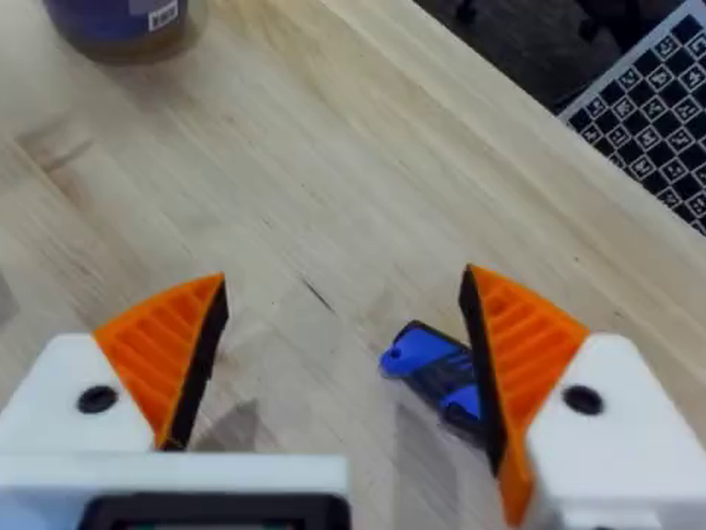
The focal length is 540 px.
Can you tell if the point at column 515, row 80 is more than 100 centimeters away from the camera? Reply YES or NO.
YES
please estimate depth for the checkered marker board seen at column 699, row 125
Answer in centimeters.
128.7
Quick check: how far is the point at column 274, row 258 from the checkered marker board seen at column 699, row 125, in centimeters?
127.2
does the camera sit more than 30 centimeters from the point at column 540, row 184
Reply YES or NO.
YES
